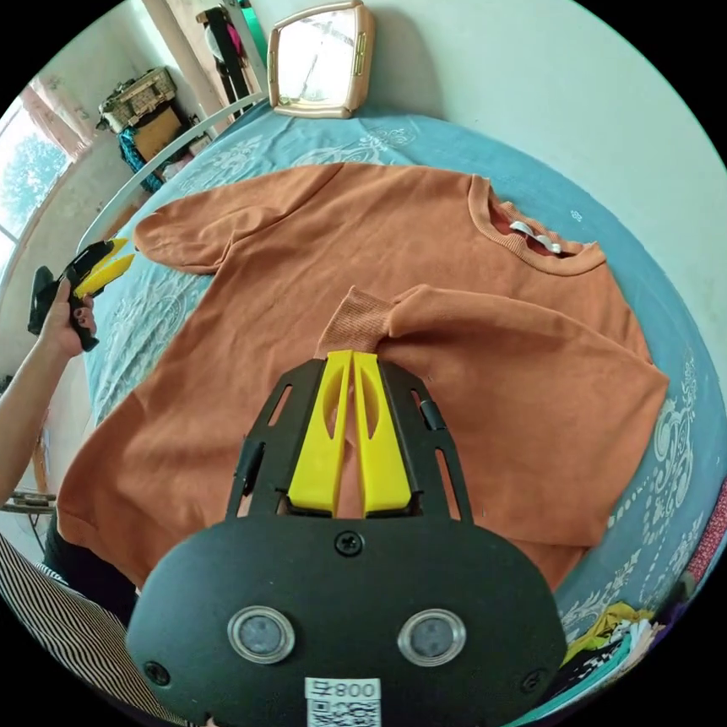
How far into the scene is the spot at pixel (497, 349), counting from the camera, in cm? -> 19.2 cm or so.
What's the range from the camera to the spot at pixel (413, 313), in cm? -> Depth: 17.6 cm.
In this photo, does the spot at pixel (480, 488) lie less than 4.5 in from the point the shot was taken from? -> no
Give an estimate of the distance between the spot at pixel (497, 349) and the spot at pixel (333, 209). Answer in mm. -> I'd say 254 mm.
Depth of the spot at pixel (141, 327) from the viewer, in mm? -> It's 275 mm away.
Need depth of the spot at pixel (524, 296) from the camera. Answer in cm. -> It's about 21.2 cm away.
